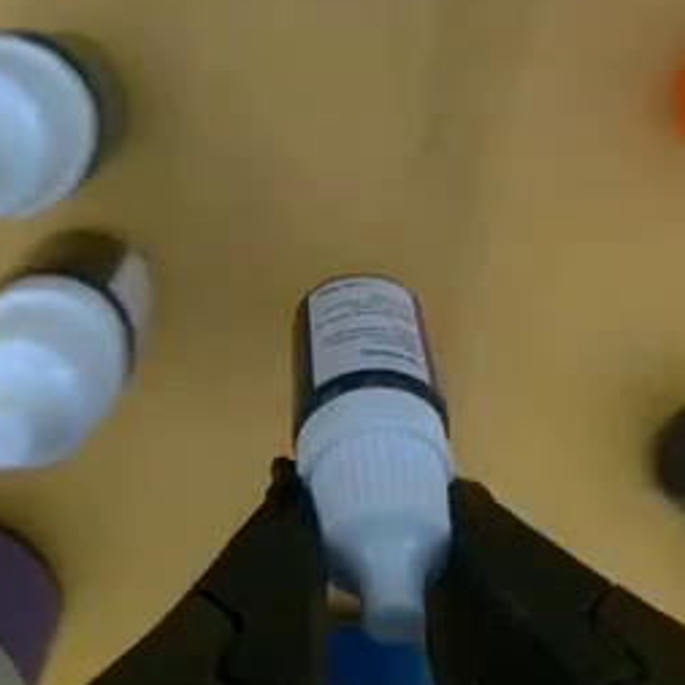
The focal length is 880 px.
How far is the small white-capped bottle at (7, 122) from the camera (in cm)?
8.8
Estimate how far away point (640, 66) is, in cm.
11.9
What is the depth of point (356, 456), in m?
0.093
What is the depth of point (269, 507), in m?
0.095
